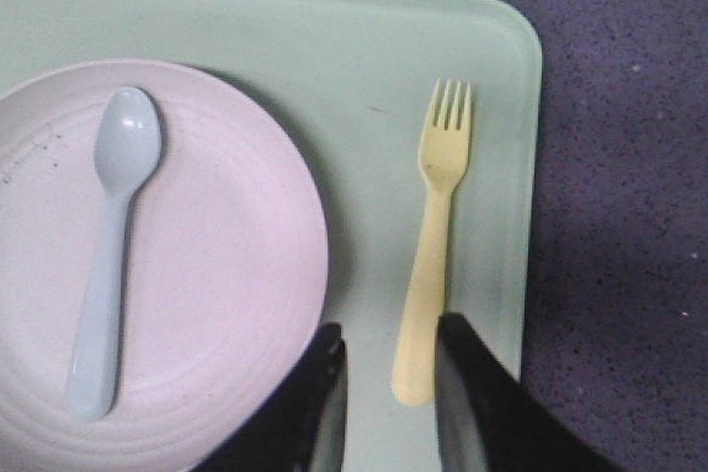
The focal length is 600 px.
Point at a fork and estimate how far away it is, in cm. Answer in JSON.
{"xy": [445, 142], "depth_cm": 30.8}
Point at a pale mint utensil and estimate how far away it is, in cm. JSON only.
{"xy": [127, 152], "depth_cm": 29.8}
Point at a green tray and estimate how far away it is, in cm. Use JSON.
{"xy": [344, 59], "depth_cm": 32.1}
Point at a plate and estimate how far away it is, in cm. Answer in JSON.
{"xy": [228, 259], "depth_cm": 29.6}
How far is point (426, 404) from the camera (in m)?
0.286
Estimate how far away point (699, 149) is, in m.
0.313
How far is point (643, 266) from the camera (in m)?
0.301
